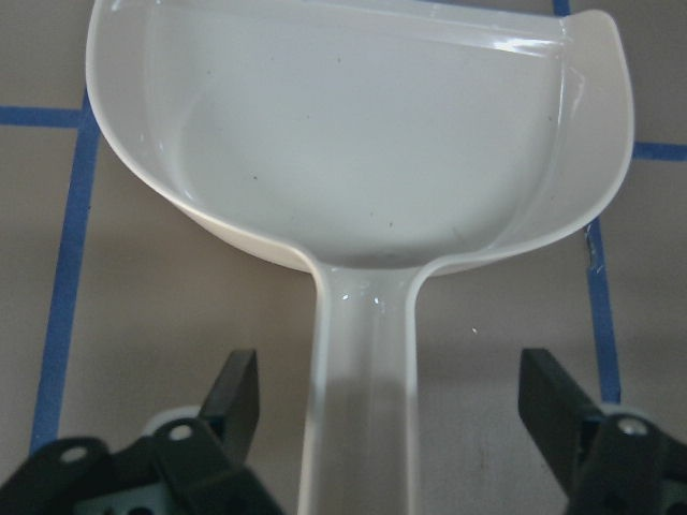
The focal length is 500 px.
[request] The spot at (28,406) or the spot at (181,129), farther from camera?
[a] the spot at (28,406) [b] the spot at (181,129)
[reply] b
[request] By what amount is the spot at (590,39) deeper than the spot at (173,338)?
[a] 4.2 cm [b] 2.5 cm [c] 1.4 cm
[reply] a
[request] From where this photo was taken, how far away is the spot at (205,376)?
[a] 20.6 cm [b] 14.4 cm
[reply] a
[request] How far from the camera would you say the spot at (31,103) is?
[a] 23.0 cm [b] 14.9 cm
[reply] a
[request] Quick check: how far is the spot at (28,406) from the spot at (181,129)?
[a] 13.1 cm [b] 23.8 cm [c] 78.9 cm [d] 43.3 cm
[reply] a
